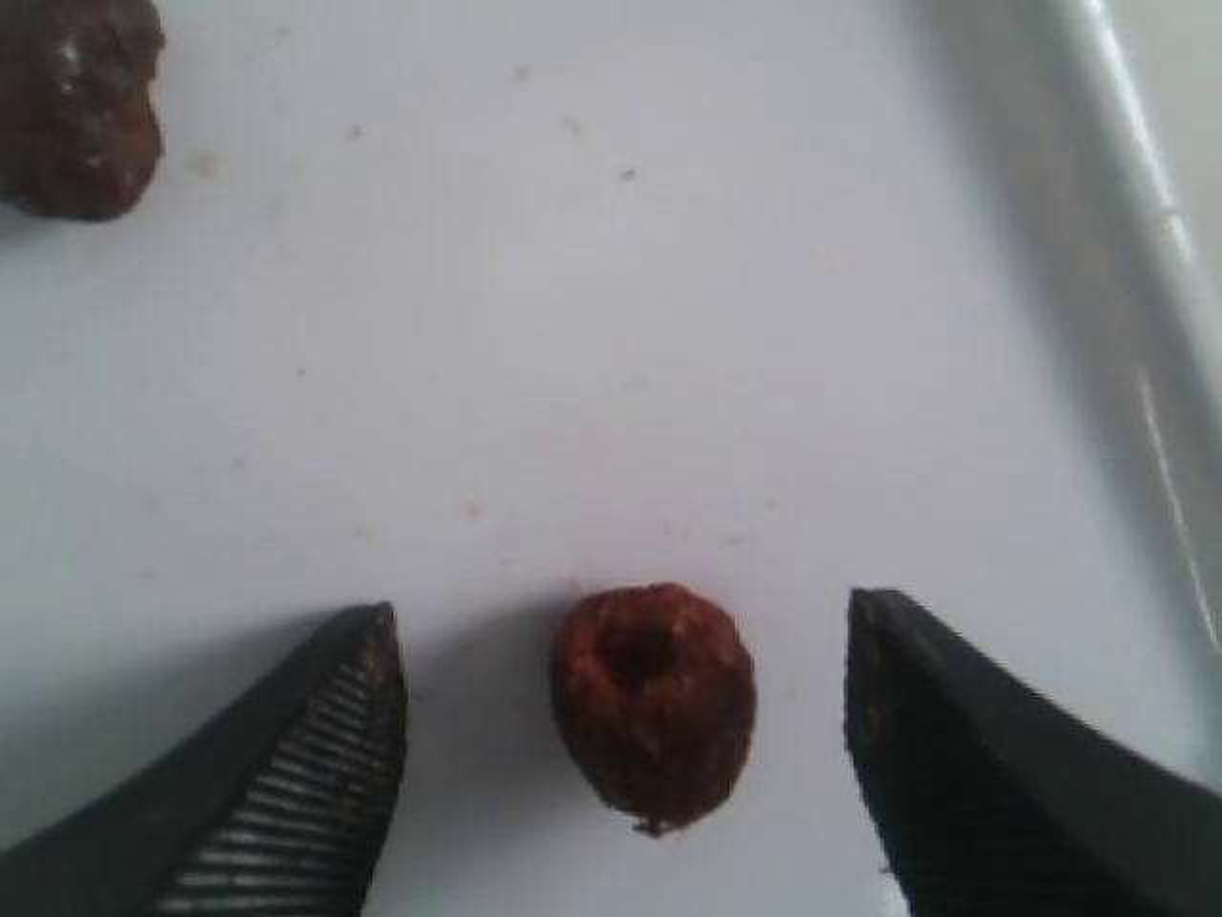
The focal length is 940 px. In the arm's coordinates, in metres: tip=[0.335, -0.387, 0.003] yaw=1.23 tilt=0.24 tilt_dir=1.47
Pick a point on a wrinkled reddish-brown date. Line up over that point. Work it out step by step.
Wrinkled reddish-brown date: at (652, 663)
Going straight down, the gripper lands at: (621, 666)
Gap right in the picture ≈ 0.001 m
Gap up in the picture ≈ 0.006 m
Picture right, in the arm's axes = (cos(yaw), sin(yaw)) = (cos(1.23), sin(1.23)) = (0.334, 0.942)
Picture up, in the arm's axes = (-sin(yaw), cos(yaw)) = (-0.942, 0.334)
Move = gap right × picture right + gap up × picture up = 0.001 × (0.334, 0.942) + 0.006 × (-0.942, 0.334) = (-0.005, 0.003) m
Target = tip + move = (0.335, -0.387) + (-0.005, 0.003) = (0.330, -0.384) m
Distance to move = √((-0.005)² + 0.003²) = 0.006 m
Lined up to begin with (within 0.02 m)? 0.006 < 0.02, so yes
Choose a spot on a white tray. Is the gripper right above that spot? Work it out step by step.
White tray: at (493, 310)
Going straight down, the gripper lands at: (621, 666)
Gap right in the picture ≈ -0.013 m
Gap up in the picture ≈ 0.044 m
Picture right, in the arm's axes = (cos(yaw), sin(yaw)) = (cos(1.23), sin(1.23)) = (0.334, 0.942)
Picture up, in the arm's axes = (-sin(yaw), cos(yaw)) = (-0.942, 0.334)
Move = gap right × picture right + gap up × picture up = -0.013 × (0.334, 0.942) + 0.044 × (-0.942, 0.334) = (-0.046, 0.002) m
Target = tip + move = (0.335, -0.387) + (-0.046, 0.002) = (0.289, -0.385) m
Distance to move = √((-0.046)² + 0.002²) = 0.046 m
Lined up (within 0.02 m)? 0.046 ≥ 0.02, so no
